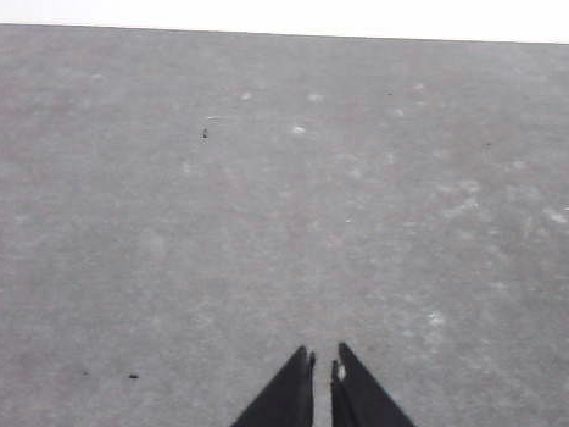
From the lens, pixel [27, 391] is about 0.25 m away.
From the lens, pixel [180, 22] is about 0.71 m away.
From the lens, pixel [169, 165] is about 0.42 m away.
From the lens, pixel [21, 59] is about 0.60 m away.
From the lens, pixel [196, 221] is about 0.36 m away.
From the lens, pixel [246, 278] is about 0.32 m away.
